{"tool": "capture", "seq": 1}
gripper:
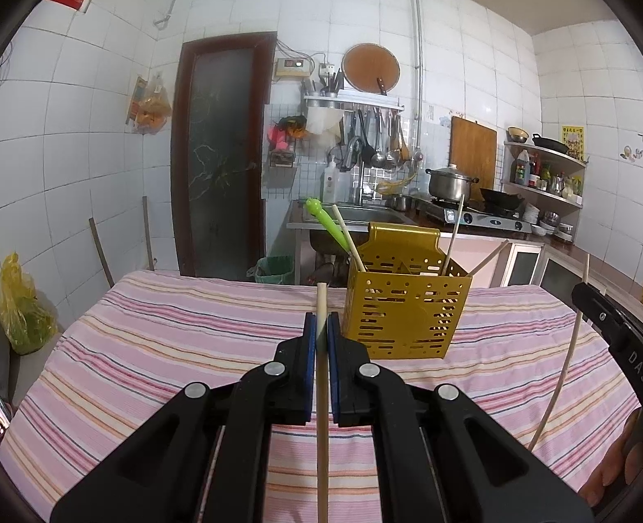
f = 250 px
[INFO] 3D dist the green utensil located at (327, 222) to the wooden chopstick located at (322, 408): 9.2 in
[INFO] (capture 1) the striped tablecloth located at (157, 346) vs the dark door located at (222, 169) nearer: The striped tablecloth
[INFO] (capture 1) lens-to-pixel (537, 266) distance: 46.4 in
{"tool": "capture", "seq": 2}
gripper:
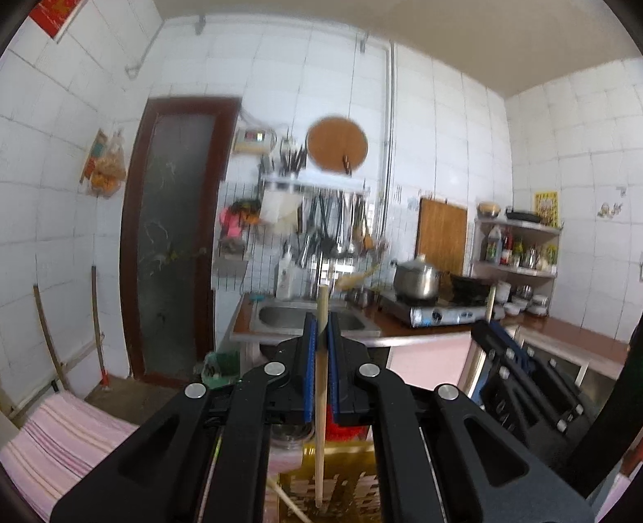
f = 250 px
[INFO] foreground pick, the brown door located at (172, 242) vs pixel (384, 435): Pixel (384, 435)
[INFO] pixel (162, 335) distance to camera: 51.8 in
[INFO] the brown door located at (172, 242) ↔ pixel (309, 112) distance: 43.5 in
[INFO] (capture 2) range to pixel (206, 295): 52.8 in
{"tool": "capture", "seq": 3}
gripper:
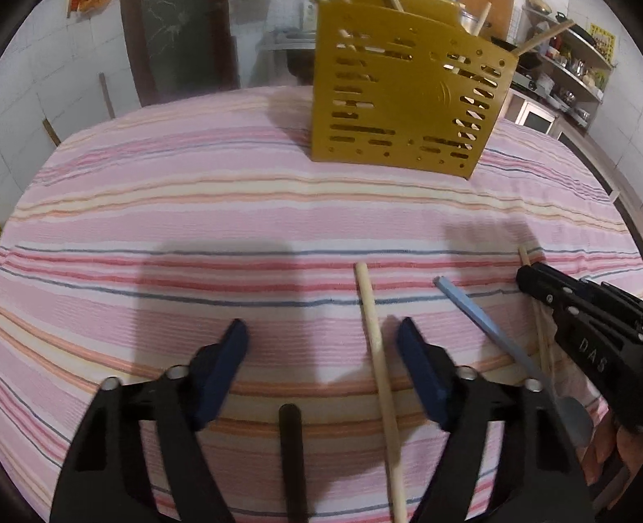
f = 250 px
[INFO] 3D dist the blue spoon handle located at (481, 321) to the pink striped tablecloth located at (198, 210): 7.5 in
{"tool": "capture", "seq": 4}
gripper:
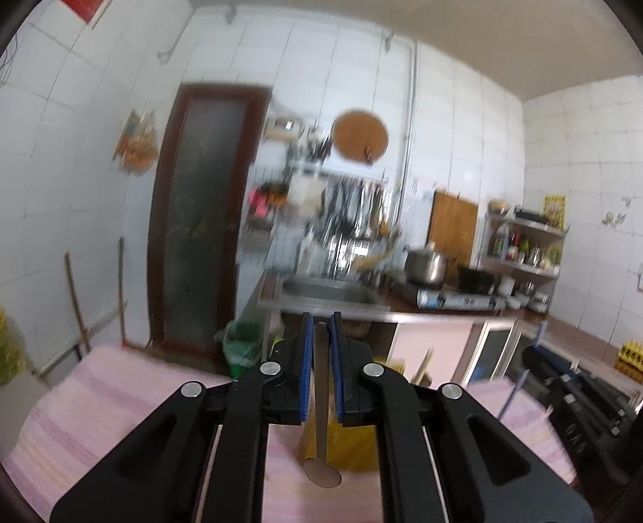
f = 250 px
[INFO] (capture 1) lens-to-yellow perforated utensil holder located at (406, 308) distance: 11.5 in
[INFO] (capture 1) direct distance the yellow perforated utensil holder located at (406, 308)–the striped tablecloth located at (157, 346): 13.3 in
